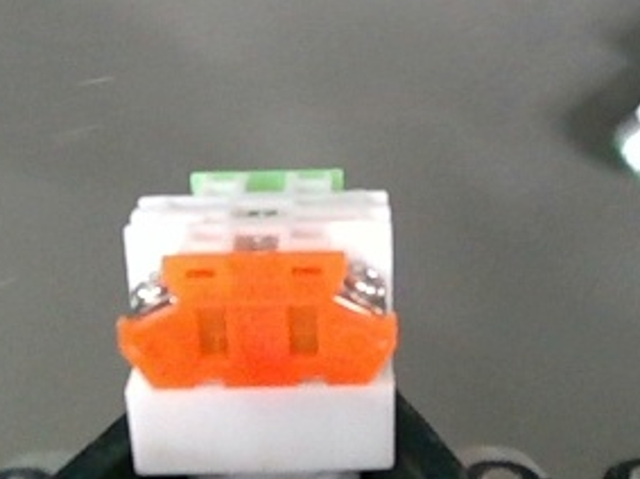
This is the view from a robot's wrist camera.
How wide is the orange block located at (263,319) where the fingers would close on it in centimetres? -> 1.8
Please report the distance between the lens and the orange block located at (263,319). Answer in centimetres. -> 11.0
Determine the length of the orange block located at (263,319). Answer in centimetres. -> 3.5
